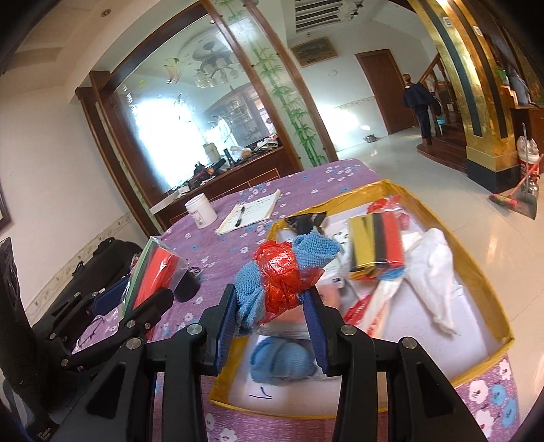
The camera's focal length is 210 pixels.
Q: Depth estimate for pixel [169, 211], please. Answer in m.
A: 1.59 meters
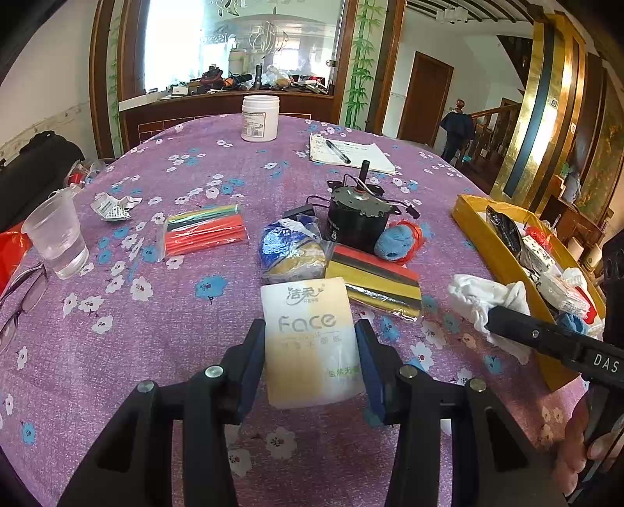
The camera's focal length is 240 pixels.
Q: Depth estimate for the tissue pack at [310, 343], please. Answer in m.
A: 0.11 meters
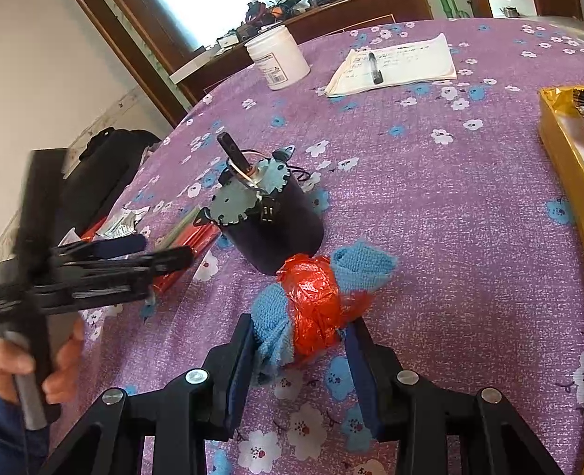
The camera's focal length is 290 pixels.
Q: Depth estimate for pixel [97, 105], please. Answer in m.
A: 1.32 meters
